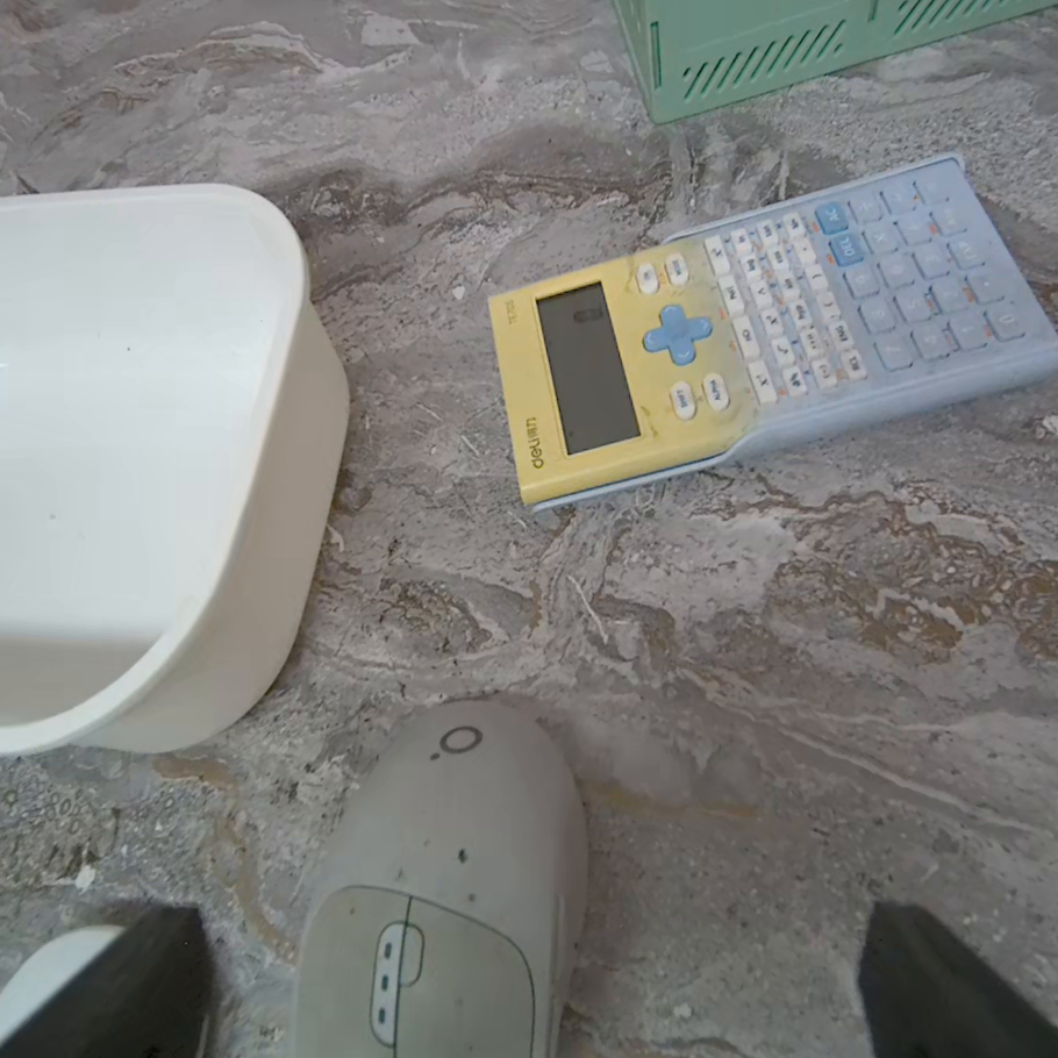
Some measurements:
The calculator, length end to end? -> ~6.4 inches
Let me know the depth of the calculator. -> ~9.6 inches
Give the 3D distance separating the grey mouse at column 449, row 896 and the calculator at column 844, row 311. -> ~7.6 inches
